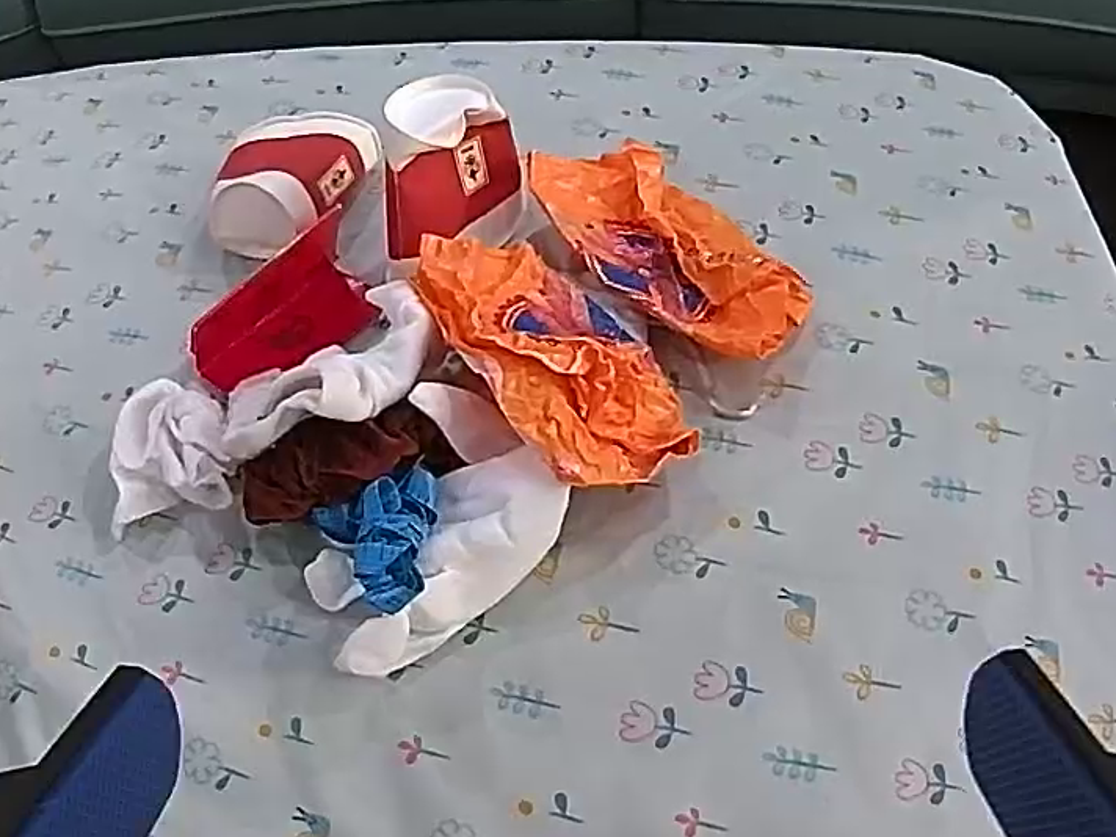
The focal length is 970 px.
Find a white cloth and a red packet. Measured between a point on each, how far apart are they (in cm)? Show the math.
White cloth: at (347, 386), depth ≈ 34.0 cm
Red packet: at (295, 307), depth ≈ 45.2 cm
Offset across the image ≈ 6.4 cm
Depth offset = 45.2 - 34.0 = 11.2 cm
Straight-line distance = sqrt(offset across the image^2 + depth offset^2) = sqrt(6.4^2 + 11.2^2) = 12.9 cm
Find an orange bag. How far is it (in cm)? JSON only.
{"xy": [652, 243], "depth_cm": 46.0}
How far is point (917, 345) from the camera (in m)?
0.42
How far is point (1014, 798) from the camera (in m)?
0.10
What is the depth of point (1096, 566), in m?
0.34
